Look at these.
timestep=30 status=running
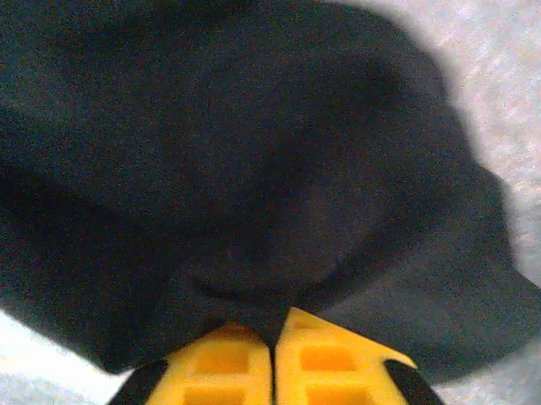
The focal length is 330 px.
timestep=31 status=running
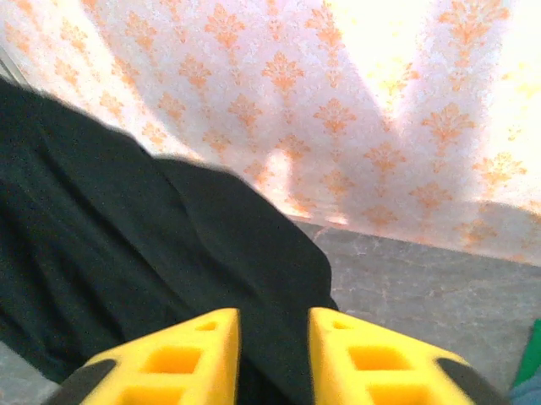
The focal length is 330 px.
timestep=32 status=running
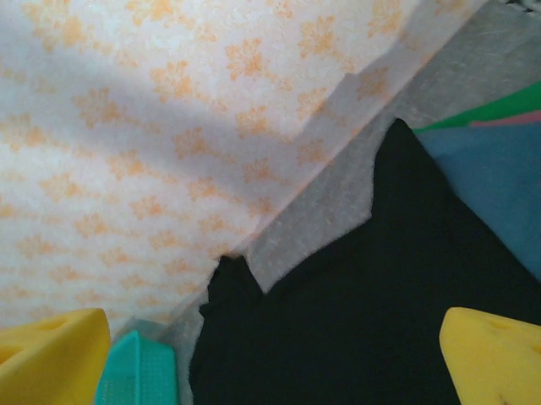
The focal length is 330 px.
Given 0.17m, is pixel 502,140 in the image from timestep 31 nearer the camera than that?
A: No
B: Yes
A

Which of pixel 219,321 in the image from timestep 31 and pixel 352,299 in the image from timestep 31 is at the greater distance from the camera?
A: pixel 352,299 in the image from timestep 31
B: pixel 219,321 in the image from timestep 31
A

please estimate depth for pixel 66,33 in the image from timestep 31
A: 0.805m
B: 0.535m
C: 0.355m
B

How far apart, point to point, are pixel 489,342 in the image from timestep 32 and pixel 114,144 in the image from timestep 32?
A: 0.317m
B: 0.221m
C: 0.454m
C

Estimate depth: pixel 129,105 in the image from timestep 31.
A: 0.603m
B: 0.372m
A

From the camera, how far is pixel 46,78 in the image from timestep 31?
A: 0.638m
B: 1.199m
A

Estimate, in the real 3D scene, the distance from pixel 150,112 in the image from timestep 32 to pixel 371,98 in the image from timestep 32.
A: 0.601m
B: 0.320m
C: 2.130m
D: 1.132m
B

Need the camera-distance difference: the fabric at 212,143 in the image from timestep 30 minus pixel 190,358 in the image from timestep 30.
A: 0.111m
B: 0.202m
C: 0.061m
A

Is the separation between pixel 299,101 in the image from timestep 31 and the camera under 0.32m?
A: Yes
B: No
B

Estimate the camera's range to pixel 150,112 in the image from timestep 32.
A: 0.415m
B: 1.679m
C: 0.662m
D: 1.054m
A

